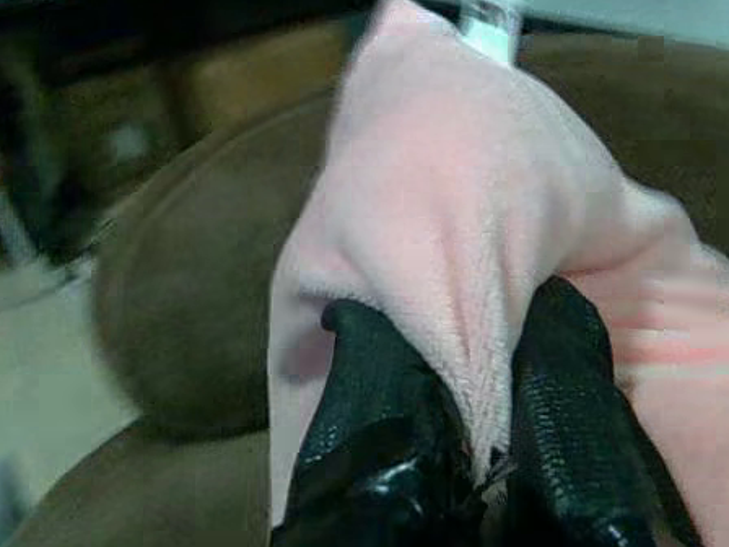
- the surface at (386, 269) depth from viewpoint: 3 in
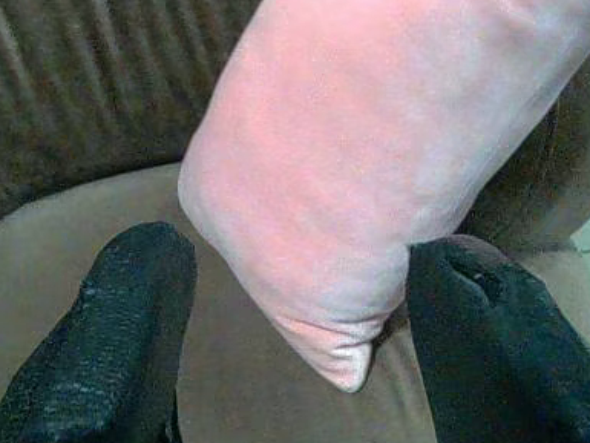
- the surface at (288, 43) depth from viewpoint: 18 in
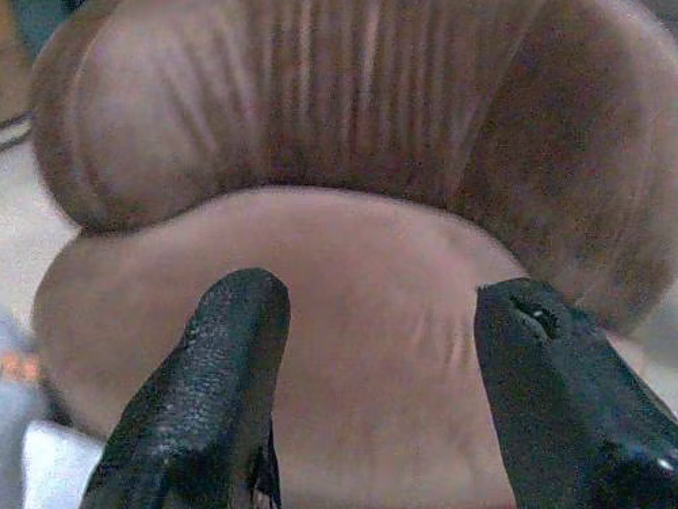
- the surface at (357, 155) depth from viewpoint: 34 in
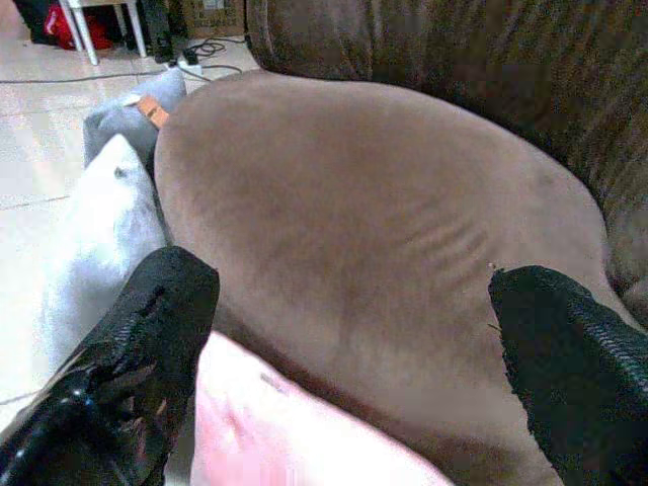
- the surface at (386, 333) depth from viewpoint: 13 in
